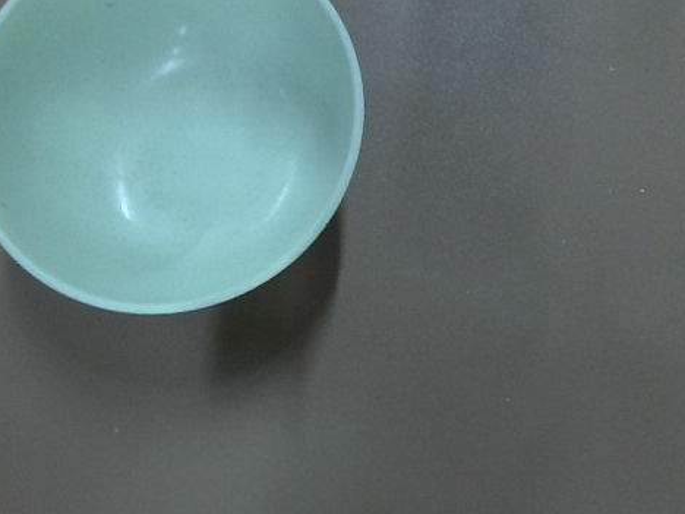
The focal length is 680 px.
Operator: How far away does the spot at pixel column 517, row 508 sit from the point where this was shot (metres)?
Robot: 0.253
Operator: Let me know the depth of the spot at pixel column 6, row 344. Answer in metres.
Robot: 0.280
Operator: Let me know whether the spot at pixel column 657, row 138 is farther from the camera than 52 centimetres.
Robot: No.
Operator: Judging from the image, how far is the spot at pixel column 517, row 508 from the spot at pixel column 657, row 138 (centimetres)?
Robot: 15.9
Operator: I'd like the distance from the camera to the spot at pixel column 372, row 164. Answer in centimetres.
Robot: 28.0
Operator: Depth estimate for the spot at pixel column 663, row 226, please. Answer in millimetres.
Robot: 266
